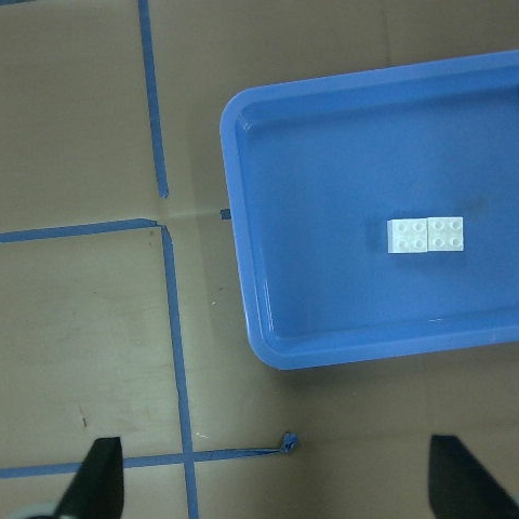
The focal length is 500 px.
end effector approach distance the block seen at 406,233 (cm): 32.3
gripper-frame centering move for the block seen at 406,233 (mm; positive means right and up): +143, +49
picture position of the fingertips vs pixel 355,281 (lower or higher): lower
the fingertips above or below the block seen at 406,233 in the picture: below
